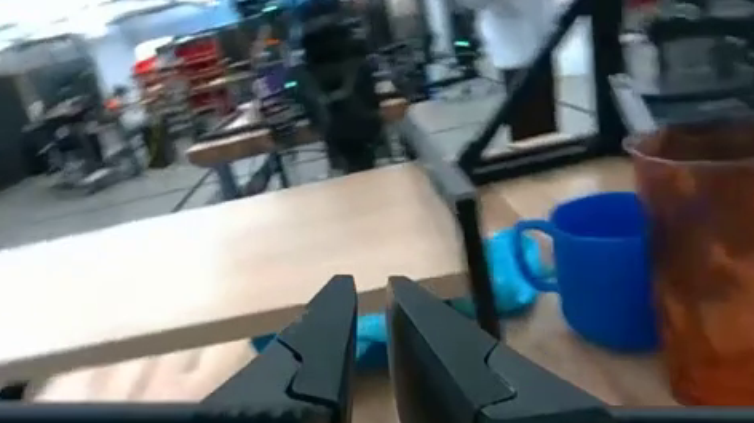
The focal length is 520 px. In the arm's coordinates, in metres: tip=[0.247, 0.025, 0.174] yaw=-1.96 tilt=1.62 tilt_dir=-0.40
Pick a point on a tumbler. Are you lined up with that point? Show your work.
Tumbler: at (737, 173)
Spot straight below the gripper: below the image
Offset right in the image ≈ 0.162 m
Offset up in the image ≈ 0.119 m
Image right, in the arm's axes = (cos(yaw), sin(yaw)) = (cos(-1.96), sin(-1.96)) = (-0.379, -0.925)
Image up, in the arm's axes = (-sin(yaw), cos(yaw)) = (0.925, -0.379)
Move = offset right × image right + offset up × image up = 0.162 × (-0.379, -0.925) + 0.119 × (0.925, -0.379) = (0.049, -0.195) m
Target = tip + move = (0.247, 0.025) + (0.049, -0.195) = (0.296, -0.170) m
Distance to move = √(0.049² + (-0.195)²) = 0.201 m
Lined up (within 0.02 m)? 0.201 ≥ 0.02, so no
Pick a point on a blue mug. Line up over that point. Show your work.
Blue mug: at (595, 225)
Spot straight below the gripper: below the image
Offset right in the image ≈ 0.172 m
Offset up in the image ≈ 0.286 m
Image right, in the arm's axes = (cos(yaw), sin(yaw)) = (cos(-1.96), sin(-1.96)) = (-0.379, -0.925)
Image up, in the arm's axes = (-sin(yaw), cos(yaw)) = (0.925, -0.379)
Move = offset right × image right + offset up × image up = 0.172 × (-0.379, -0.925) + 0.286 × (0.925, -0.379) = (0.199, -0.267) m
Target = tip + move = (0.247, 0.025) + (0.199, -0.267) = (0.446, -0.242) m
Distance to move = √(0.199² + (-0.267)²) = 0.333 m
Lined up before the move (within 0.02 m)? 0.333 ≥ 0.02, so no
